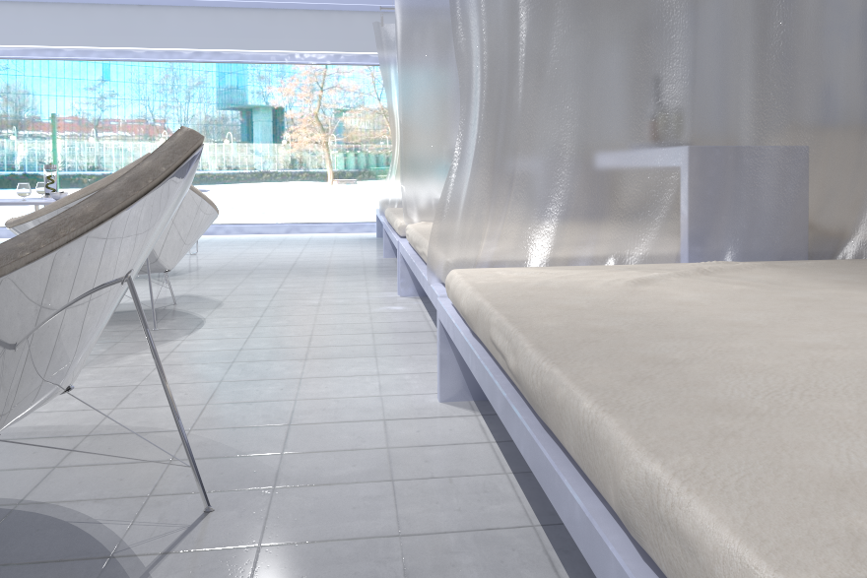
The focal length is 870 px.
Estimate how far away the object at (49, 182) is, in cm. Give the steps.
Edge pixels: (50, 163), (50, 197)
True size ~ 17.8 cm
Size in the image = 197 - 163 = 34 px
Distance from the camera = focal length * true size / size in the image = 870 * 17.8 / 34 = 455.5 cm
